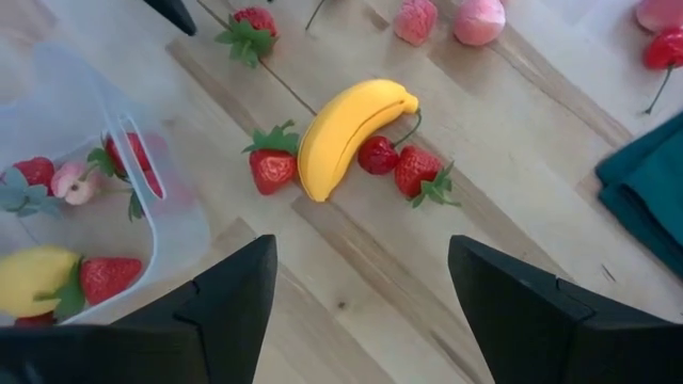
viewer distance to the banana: 22 cm.
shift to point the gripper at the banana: Left 1 cm, then up 1 cm.
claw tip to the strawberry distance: 13 cm.
